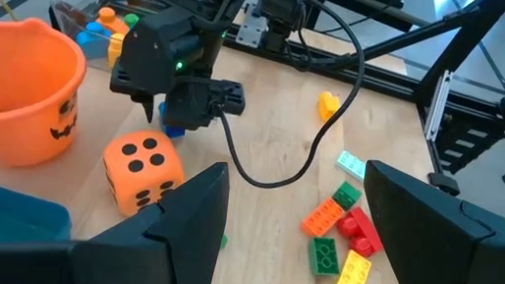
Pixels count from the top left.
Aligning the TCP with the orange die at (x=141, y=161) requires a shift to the left.
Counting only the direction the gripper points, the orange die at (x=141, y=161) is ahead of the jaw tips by 9 inches.
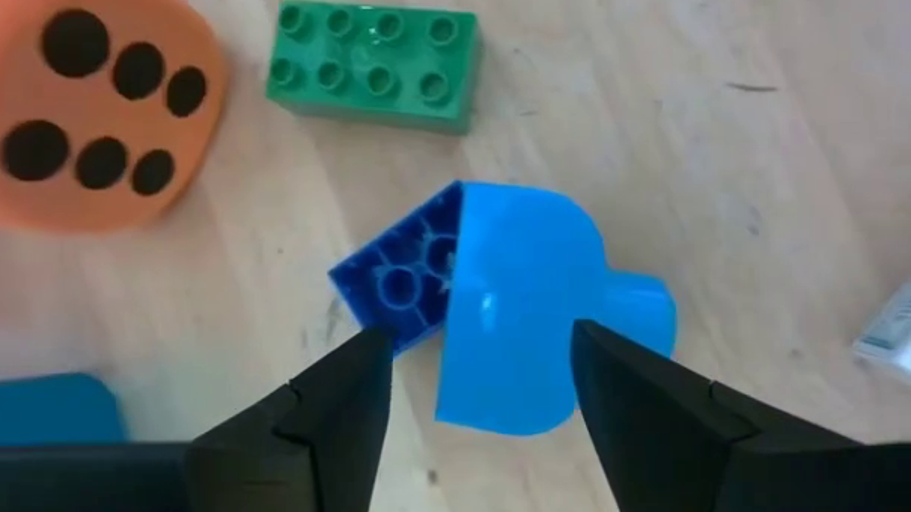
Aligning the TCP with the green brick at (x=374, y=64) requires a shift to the left.
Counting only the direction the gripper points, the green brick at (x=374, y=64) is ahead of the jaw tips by 2 inches.
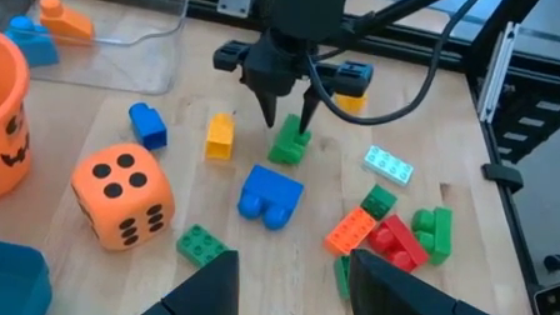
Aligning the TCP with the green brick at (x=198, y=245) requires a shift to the left.
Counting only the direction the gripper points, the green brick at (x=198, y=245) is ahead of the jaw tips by 11 inches.
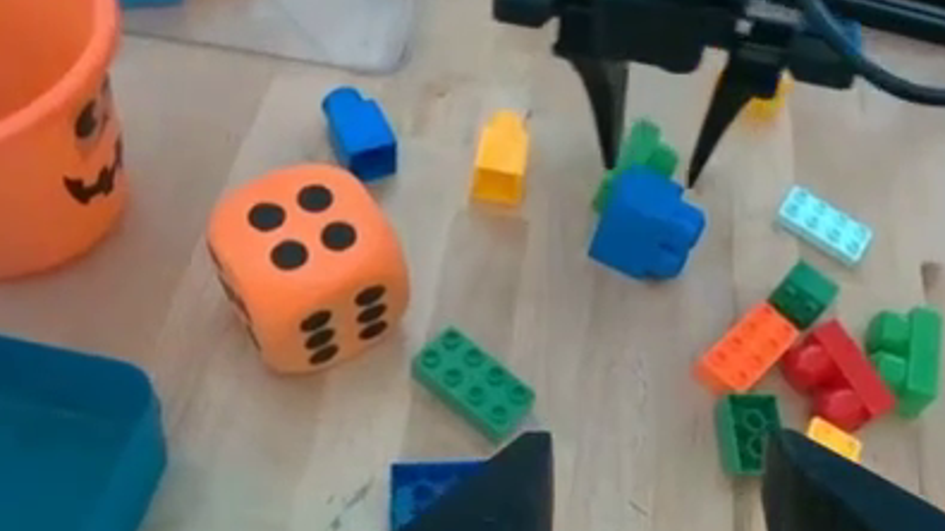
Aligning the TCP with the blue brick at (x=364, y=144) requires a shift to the left.
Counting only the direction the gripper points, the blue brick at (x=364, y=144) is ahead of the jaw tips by 15 inches.
